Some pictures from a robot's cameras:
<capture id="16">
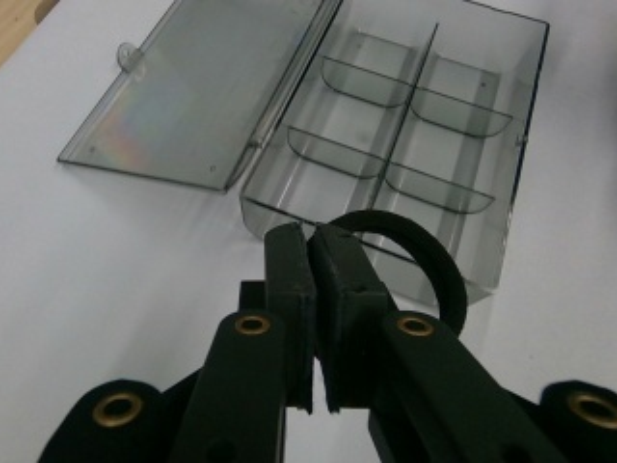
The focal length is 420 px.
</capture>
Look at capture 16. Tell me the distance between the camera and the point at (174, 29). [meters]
Approx. 0.295 m
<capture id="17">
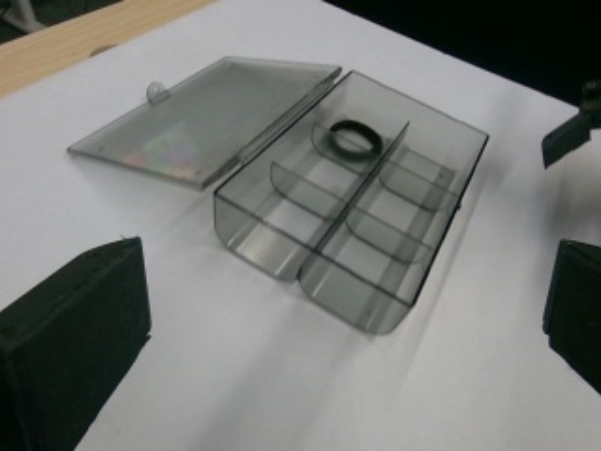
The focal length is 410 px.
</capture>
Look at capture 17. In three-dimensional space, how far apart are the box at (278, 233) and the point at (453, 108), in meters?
Approx. 0.281 m
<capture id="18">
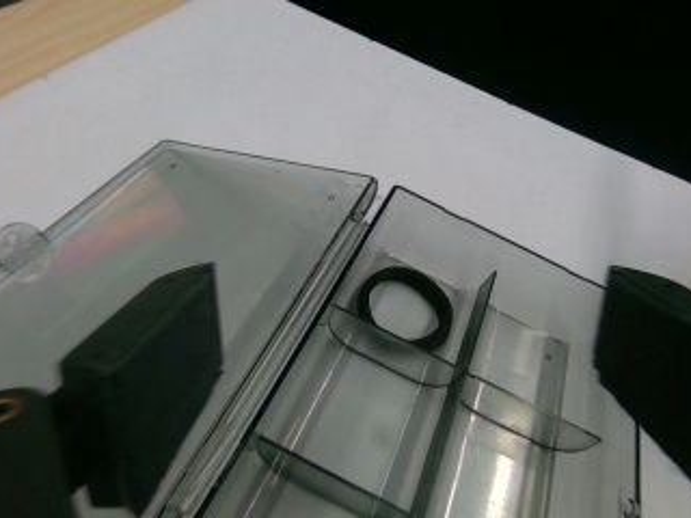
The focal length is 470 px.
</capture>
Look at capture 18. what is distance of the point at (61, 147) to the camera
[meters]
Approx. 0.243 m
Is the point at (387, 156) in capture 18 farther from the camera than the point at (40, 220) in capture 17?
Yes
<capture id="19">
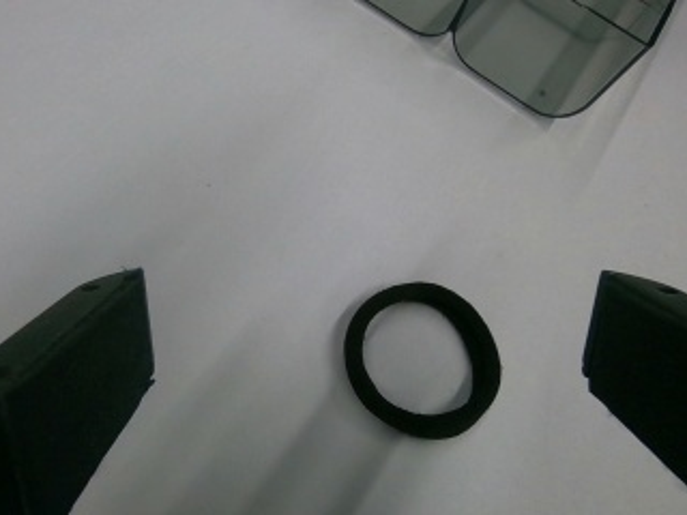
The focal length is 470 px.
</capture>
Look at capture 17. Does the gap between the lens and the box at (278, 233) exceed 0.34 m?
No
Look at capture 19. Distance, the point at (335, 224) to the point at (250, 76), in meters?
Approx. 0.067 m
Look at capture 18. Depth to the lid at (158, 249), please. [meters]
Approx. 0.219 m
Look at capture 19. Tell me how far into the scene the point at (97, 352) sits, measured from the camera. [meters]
Approx. 0.071 m
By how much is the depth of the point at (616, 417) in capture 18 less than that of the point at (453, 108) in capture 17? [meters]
0.191 m
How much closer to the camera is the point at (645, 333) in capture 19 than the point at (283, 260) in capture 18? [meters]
0.150 m
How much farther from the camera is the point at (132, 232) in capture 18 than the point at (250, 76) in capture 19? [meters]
0.047 m
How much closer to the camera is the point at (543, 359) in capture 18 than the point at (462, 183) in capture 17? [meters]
0.063 m
